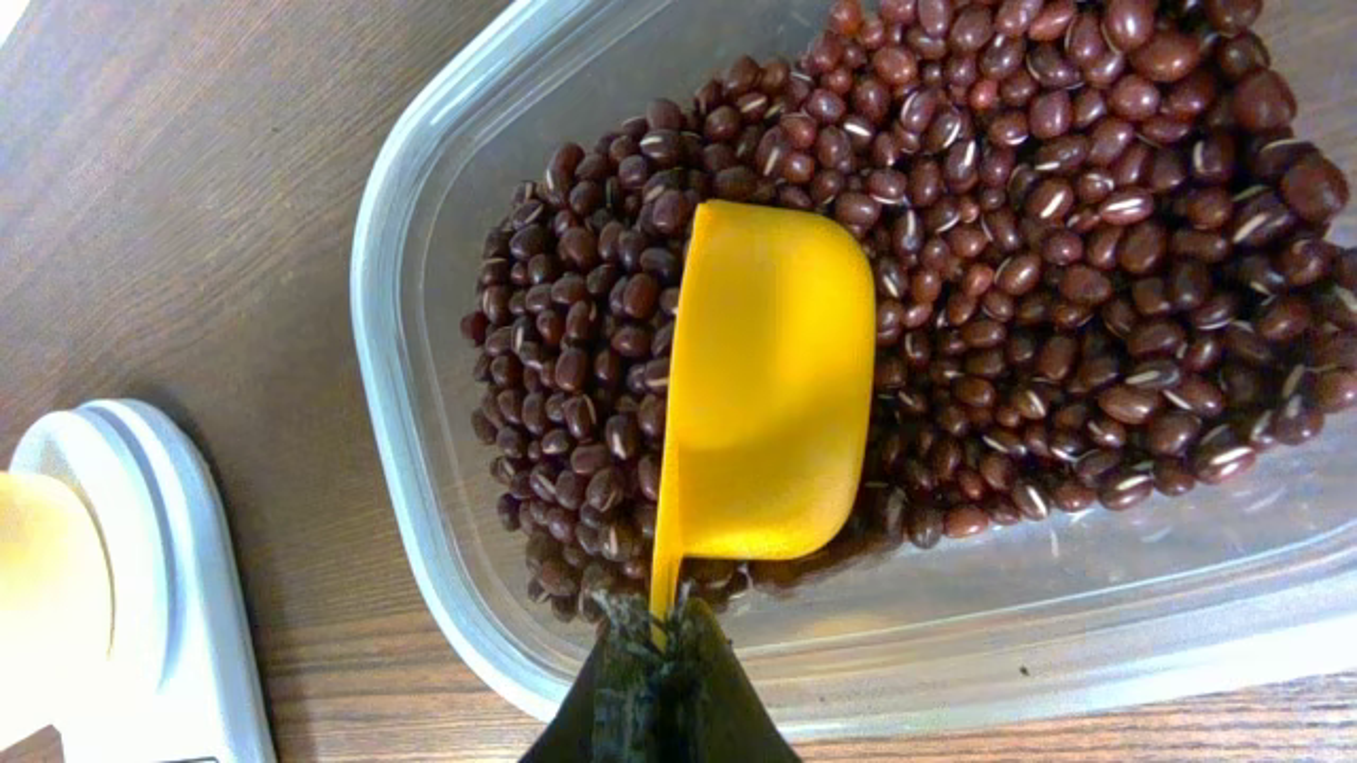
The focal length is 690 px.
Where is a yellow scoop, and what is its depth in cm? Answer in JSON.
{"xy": [774, 331], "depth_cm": 10.5}
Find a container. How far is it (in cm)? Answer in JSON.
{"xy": [987, 658], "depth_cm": 8.0}
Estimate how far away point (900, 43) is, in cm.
11.3
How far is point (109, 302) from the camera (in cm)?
35.3
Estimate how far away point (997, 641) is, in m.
0.08
